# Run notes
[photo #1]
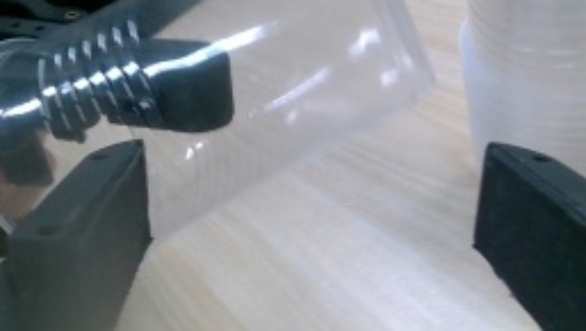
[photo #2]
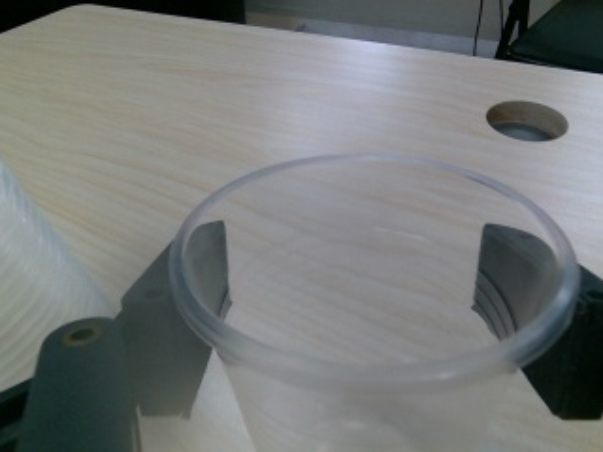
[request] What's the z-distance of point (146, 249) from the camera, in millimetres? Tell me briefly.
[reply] It's about 210 millimeters away.
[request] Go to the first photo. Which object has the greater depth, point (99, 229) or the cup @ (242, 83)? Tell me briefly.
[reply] The cup @ (242, 83) sits farther back.
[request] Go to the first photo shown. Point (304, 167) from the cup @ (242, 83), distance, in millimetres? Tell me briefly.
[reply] Best guess: 168 millimeters.
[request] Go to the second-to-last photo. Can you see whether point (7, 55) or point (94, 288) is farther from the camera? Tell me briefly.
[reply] It's point (7, 55).
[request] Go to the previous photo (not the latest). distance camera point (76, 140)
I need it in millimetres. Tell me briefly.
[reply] Looks like 126 millimeters.
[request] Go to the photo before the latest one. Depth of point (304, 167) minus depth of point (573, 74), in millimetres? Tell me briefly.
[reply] Point (304, 167) is farther by 154 millimeters.
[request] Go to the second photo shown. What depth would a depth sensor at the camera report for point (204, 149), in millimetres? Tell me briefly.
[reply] The camera is 268 millimeters from point (204, 149).
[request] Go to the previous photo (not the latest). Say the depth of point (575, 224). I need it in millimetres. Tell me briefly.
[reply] Its depth is about 76 millimeters.
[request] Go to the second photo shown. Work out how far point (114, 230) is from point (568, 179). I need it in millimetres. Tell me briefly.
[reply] Best guess: 250 millimeters.
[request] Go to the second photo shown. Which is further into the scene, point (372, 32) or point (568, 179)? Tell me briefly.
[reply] Probably point (372, 32).
